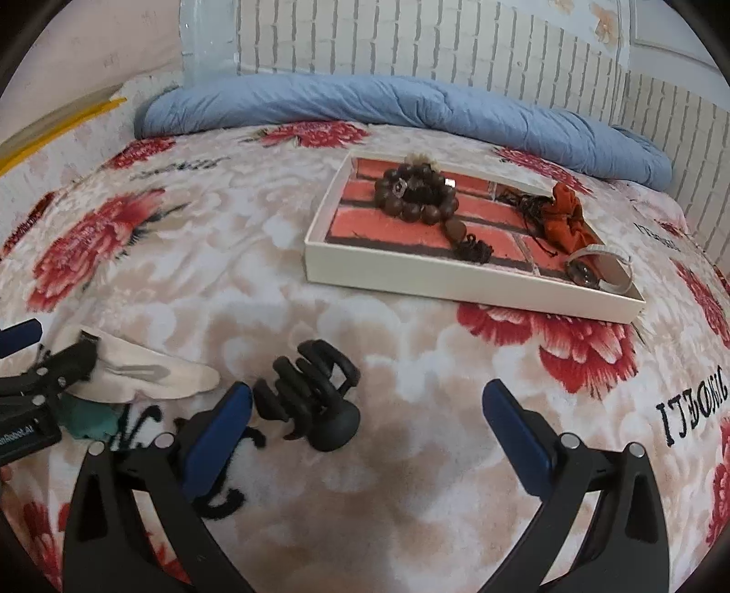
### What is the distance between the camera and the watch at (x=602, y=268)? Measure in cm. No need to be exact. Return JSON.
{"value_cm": 25}

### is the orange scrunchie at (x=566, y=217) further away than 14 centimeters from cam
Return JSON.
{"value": true}

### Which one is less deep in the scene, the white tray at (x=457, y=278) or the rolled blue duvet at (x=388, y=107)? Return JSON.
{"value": "white tray"}

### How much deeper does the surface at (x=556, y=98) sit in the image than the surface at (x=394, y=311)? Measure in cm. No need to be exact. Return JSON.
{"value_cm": 60}

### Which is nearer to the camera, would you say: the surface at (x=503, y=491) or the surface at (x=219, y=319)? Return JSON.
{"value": "surface at (x=503, y=491)"}

